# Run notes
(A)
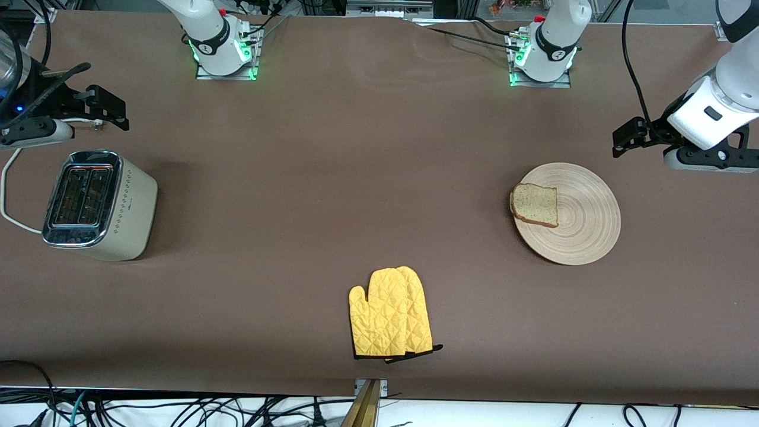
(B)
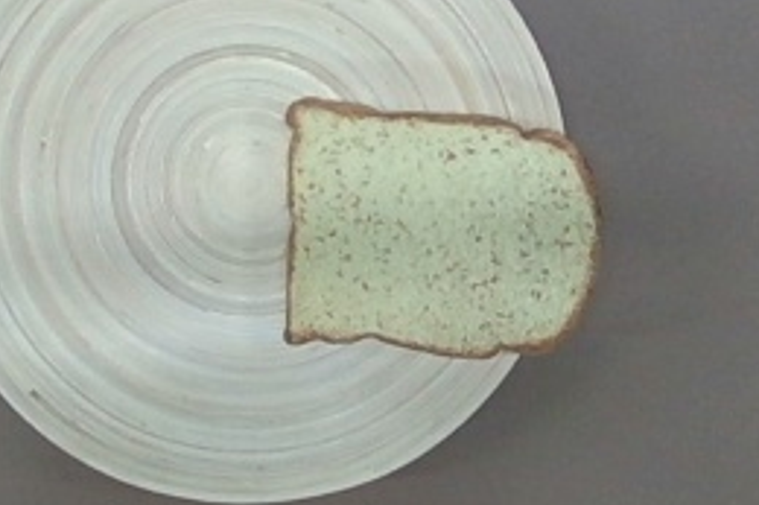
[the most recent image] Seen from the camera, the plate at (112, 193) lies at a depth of 54.5 cm.
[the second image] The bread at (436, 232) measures 14.1 cm across.
